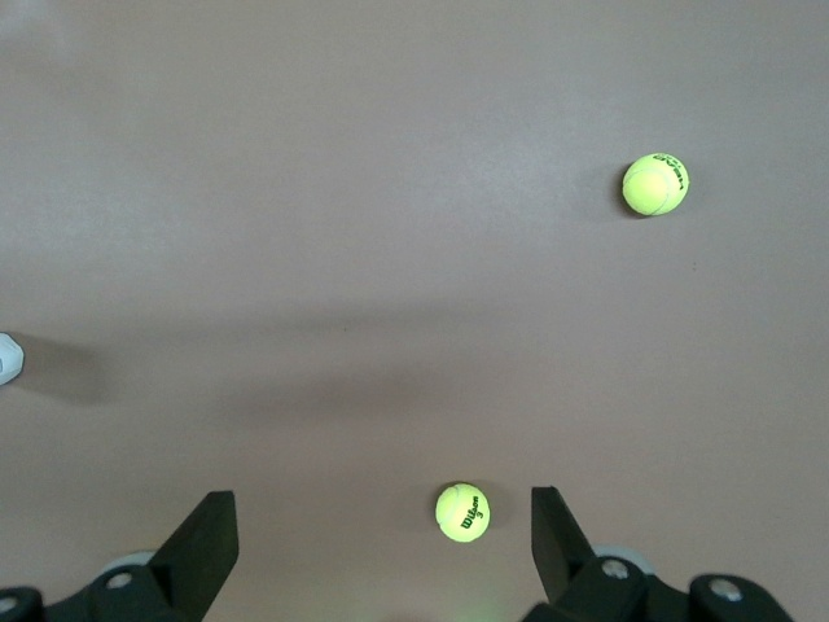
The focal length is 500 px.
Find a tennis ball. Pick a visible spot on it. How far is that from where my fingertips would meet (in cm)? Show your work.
Where the fingertips would meet: at (384, 495), depth ≈ 16.4 cm
Tennis ball: at (654, 184), depth ≈ 53.4 cm
Forward = object depth - fingertip depth = 53.4 - 16.4 = 37.0 cm
Right of the fingertips ≈ 26.5 cm
Down from the fingertips ≈ -19.7 cm
Distance = √(forward² + right² + down²) = √(37.0² + 26.5² + (-19.7)²) = 49.6 cm
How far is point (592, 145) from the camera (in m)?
0.588
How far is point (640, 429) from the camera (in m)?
0.639
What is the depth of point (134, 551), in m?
0.721
